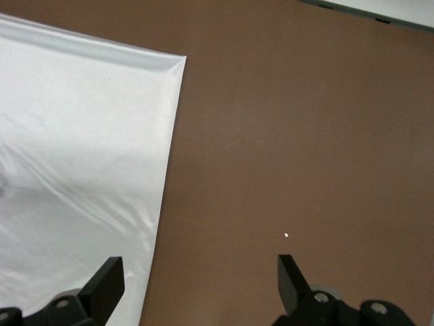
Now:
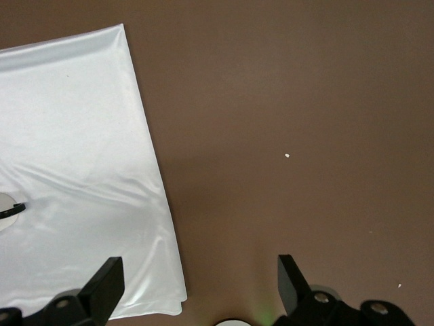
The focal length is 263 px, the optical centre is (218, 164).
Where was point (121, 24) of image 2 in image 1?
[185, 57]
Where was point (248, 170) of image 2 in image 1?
[246, 236]
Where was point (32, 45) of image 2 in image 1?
[87, 37]
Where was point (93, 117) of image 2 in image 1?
[117, 128]
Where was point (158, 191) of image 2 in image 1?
[151, 226]
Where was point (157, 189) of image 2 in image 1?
[151, 224]
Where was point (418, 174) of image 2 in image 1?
[390, 292]
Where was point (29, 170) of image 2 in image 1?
[21, 153]
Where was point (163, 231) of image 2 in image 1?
[137, 268]
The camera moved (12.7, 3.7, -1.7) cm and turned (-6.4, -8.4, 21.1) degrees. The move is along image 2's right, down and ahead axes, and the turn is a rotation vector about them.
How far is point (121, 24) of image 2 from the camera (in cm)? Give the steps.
Match in image 1: (185, 57)
Lens distortion: small
Corrected for the turn = (185, 57) rotated by (6.4, 8.4, -21.1) degrees = (179, 37)
Shift in x = 179 - 121 = 58 px
Pixels from centre = 179 - 218 = -39 px
Depth = (focal length · move right - pixels from centre · move ahead) / shift = (263 · 12.7 - (-39) · (-1.7)) / 58 = (3340.1 - 66.3) / 58 = 3273.8 / 58 = 56.4 cm
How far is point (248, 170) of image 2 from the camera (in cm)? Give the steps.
Match in image 1: (246, 236)
Lens distortion: small
Corrected for the turn = (246, 236) rotated by (6.4, 8.4, -21.1) degrees = (303, 186)
Shift in x = 303 - 248 = 55 px
Pixels from centre = 303 - 218 = 85 px
Depth = (focal length · move right - pixels from centre · move ahead) / shift = (263 · 12.7 - 85 · (-1.7)) / 55 = (3340.1 - (-144.5)) / 55 = 3484.6 / 55 = 63.4 cm
